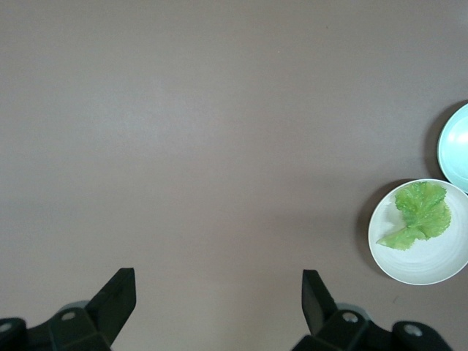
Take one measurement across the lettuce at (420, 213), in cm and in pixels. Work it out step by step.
True span: about 14.8 cm
Opposite edges: (407, 249), (433, 183)
Span in the image = sqrt((433 - 407)^2 + (249 - 183)^2) = 71 px
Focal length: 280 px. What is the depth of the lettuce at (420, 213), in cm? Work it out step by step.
Distance from the camera = focal length * true span / span in the image = 280 * 14.8 / 71 = 58.4 cm
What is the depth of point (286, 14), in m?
0.563
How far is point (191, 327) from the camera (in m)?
0.651
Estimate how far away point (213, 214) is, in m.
0.617
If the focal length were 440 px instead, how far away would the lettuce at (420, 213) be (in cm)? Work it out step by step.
Distance from the camera = focal length * true span / span in the image = 440 * 14.8 / 71 = 91.7 cm
